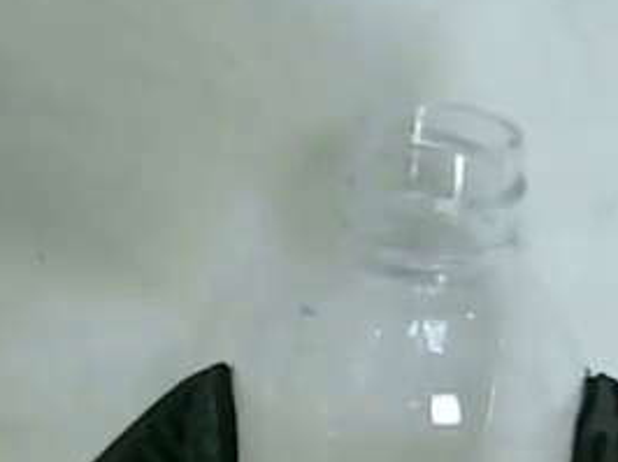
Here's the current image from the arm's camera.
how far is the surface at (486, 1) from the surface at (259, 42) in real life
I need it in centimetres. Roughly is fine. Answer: Approx. 3 centimetres
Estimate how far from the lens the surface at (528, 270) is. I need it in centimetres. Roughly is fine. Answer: Approx. 13 centimetres
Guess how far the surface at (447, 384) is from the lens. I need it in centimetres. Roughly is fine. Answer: Approx. 14 centimetres
